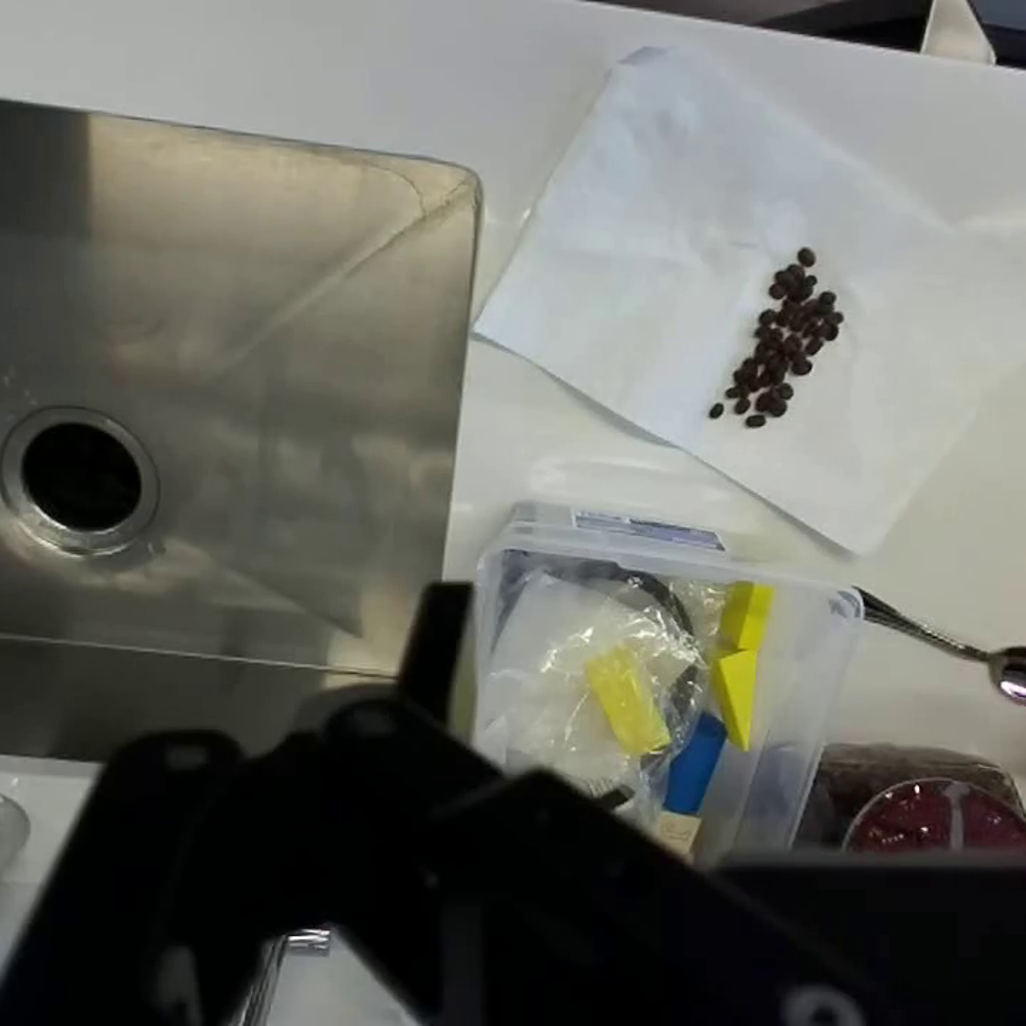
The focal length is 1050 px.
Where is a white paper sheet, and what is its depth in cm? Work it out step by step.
Position in the image: (619, 257)
Edges: (564, 155), (986, 396)
Size in pixels = √((986 − 564)² + (396 − 155)²) = 486 px
Real size ≈ 27.7 cm
Distance from the camera = focal length × real size ÷ size in pixels = 1050 × 27.7 ÷ 486 = 59.8 cm
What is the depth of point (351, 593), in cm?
64.0
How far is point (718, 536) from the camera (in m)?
0.63
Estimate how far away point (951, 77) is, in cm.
53.3
